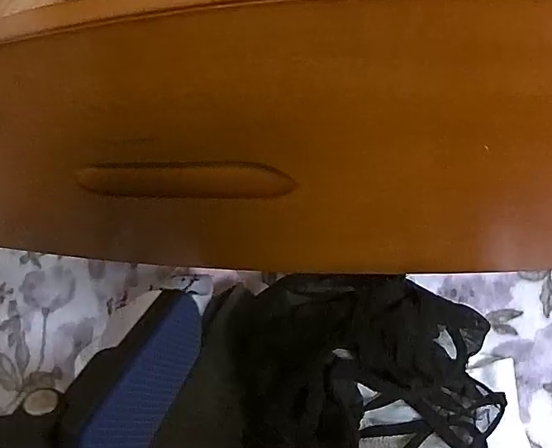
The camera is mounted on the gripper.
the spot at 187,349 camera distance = 4.6 inches
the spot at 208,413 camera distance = 10.2 inches
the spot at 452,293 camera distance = 13.2 inches
